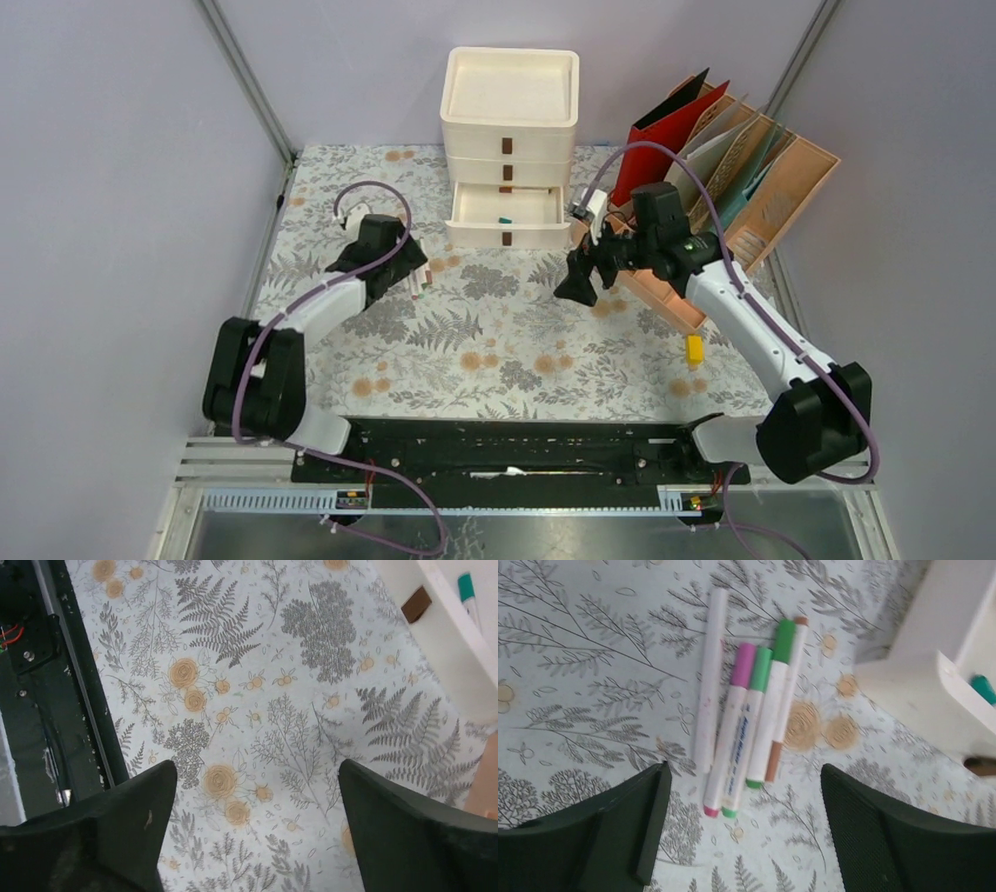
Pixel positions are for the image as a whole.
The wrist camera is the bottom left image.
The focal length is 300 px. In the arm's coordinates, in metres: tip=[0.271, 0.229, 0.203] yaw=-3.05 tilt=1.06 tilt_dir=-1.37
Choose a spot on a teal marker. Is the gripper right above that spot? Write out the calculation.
Teal marker: at (470, 591)
Going straight down, the gripper lands at: (292, 776)
Offset right in the picture ≈ 0.195 m
Offset up in the picture ≈ 0.193 m
Picture right, in the arm's axes = (cos(yaw), sin(yaw)) = (cos(-3.05), sin(-3.05)) = (-0.996, -0.091)
Picture up, in the arm's axes = (-sin(yaw), cos(yaw)) = (0.091, -0.996)
Move = offset right × picture right + offset up × picture up = 0.195 × (-0.996, -0.091) + 0.193 × (0.091, -0.996) = (-0.177, -0.210) m
New position = tip + move = (0.271, 0.229) + (-0.177, -0.210) = (0.094, 0.019) m
Length of the move = √((-0.177)² + (-0.210)²) = 0.275 m
Lined up (within 0.02 m)? 0.275 ≥ 0.02, so no
